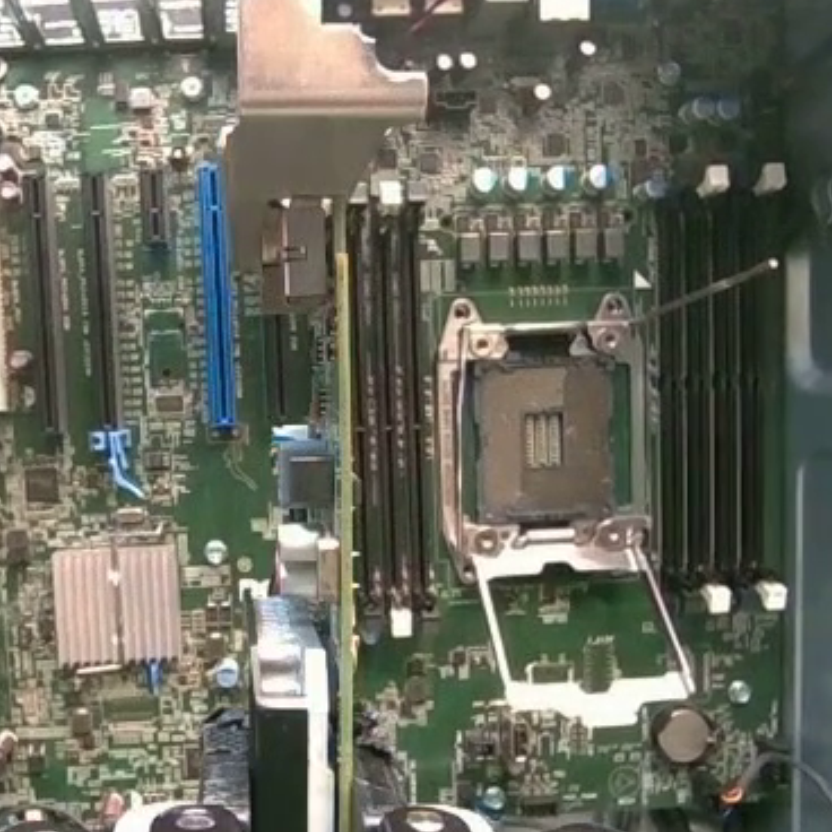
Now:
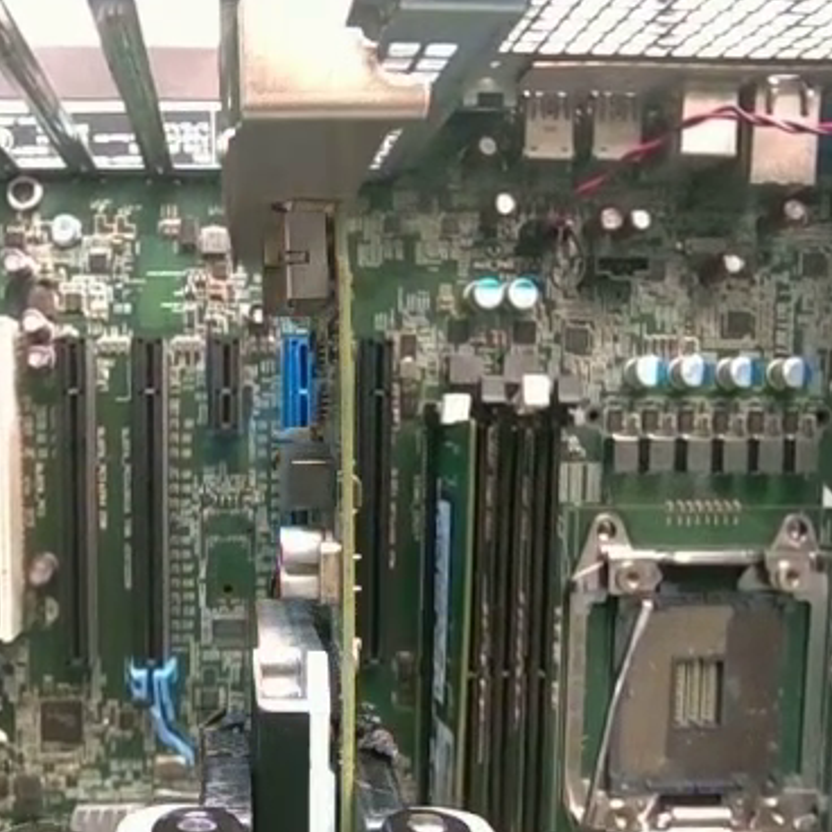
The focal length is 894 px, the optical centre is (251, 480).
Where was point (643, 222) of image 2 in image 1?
[470, 63]
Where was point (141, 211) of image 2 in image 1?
[83, 79]
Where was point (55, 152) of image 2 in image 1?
[16, 34]
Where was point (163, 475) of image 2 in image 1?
[111, 282]
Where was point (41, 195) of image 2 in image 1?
[6, 70]
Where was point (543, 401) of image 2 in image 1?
[397, 201]
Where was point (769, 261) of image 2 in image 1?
[577, 93]
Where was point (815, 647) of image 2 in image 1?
[636, 400]
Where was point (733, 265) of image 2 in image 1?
[543, 93]
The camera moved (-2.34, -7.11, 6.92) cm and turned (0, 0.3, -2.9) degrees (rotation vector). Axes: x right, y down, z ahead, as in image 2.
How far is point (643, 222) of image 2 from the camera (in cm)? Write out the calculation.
Same point in image 1: (470, 63)
Lens distortion: small
Corrected for the turn = (470, 63) rotated by (0, -0.3, 2.9) degrees = (486, 75)
Parallax in x = 486 - 643 = -157 px
Pixels from centre = 486 - 251 = 235 px
Depth = (focal length * move right - pixels from centre * move ahead) / parallax = (894 * (-2.34) - 235 * 6.92) / (-157) = (-2091.96 - 1626.2) / (-157) = -3718.16 / (-157) = 23.7 cm
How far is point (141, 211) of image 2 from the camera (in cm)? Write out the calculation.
Same point in image 1: (83, 79)
Lens distortion: small
Corrected for the turn = (83, 79) rotated by (0, -0.3, 2.9) degrees = (99, 71)
Parallax in y = 71 - 211 = -140 px
Pixels from centre = 71 - 480 = -409 px
Depth = (focal length * move down - pixels from centre * move ahead) / parallax = (894 * (-7.11) - (-409) * 6.92) / (-140) = (-6356.34 - (-2830.28)) / (-140) = -3526.06 / (-140) = 25.2 cm
